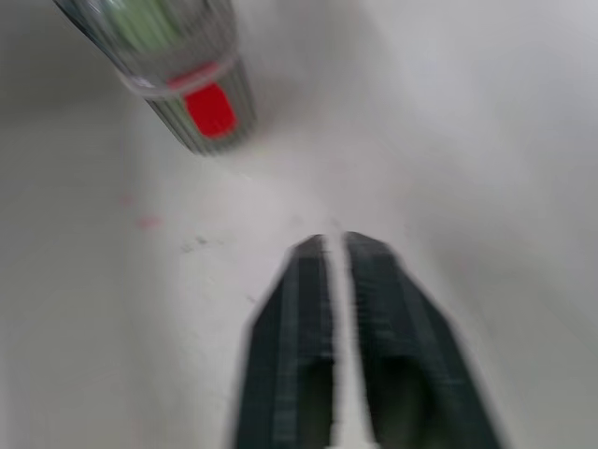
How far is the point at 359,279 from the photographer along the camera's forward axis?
0.248ft

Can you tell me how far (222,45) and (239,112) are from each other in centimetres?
3.5

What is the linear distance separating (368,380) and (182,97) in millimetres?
134

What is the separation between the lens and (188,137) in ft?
0.572

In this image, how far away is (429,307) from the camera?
70 mm

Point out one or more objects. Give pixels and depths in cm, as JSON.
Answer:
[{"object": "case", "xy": [177, 66], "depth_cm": 14.0}]

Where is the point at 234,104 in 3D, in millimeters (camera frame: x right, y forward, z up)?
(-31, 169, 56)

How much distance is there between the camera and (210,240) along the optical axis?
0.180 m

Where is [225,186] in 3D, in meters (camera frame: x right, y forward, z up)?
(-0.039, 0.189, 0.020)

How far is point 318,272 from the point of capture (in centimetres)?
7.7

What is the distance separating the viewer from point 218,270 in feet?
0.570

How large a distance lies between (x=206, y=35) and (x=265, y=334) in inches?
4.67

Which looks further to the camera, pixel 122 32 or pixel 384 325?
pixel 122 32

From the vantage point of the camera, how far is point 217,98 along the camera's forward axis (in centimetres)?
16.1

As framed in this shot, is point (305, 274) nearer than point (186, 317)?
Yes

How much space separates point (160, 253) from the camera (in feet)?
0.588

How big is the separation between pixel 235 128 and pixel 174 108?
0.032 metres

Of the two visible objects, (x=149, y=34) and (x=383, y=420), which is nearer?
(x=383, y=420)
